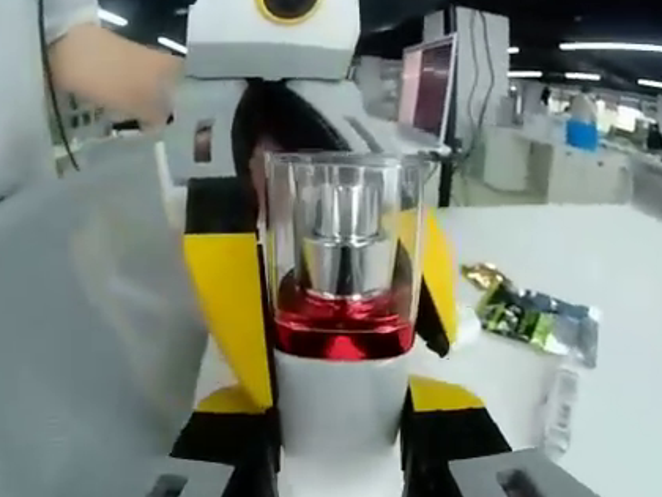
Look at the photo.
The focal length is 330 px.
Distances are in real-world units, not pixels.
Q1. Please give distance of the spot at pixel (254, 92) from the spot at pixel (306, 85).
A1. Approx. 2.4 cm.

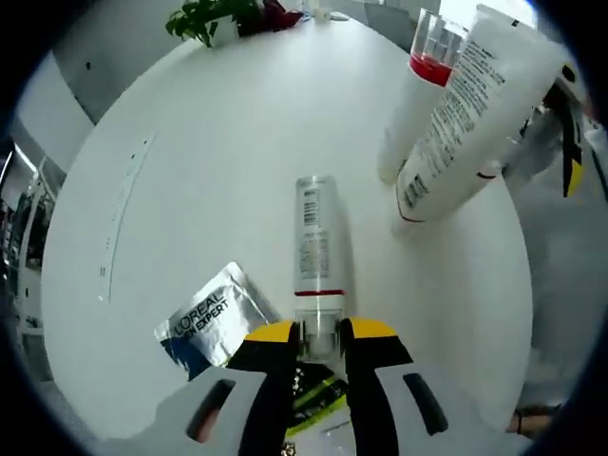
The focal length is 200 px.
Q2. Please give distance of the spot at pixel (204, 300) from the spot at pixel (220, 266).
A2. Approx. 3.6 cm.

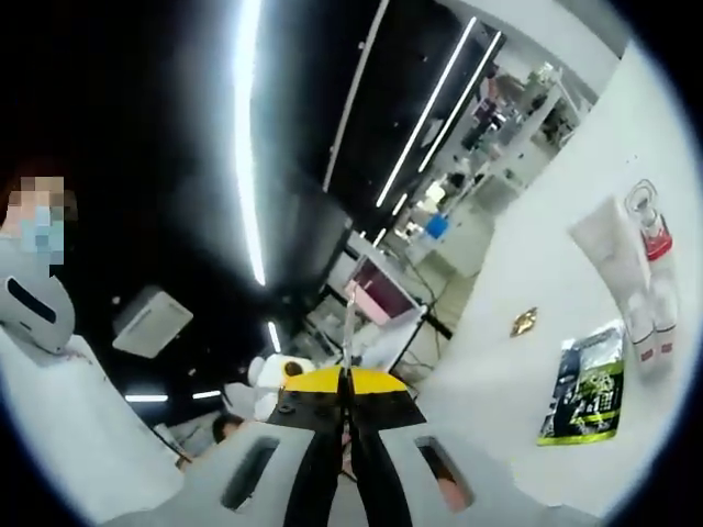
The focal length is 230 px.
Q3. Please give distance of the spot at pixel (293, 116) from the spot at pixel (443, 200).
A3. Approx. 363.9 cm.

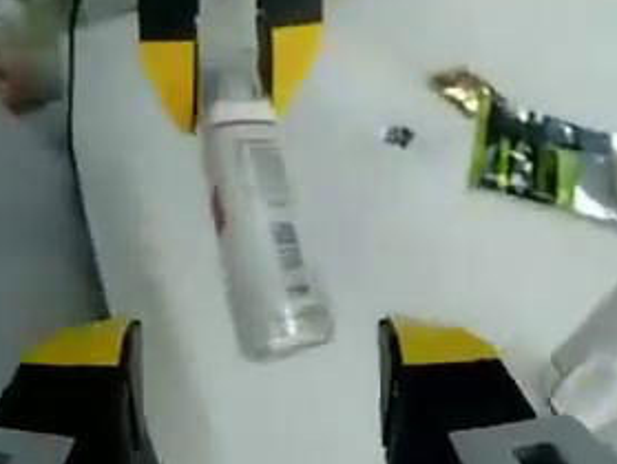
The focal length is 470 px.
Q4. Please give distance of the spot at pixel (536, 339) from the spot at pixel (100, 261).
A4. Approx. 29.5 cm.

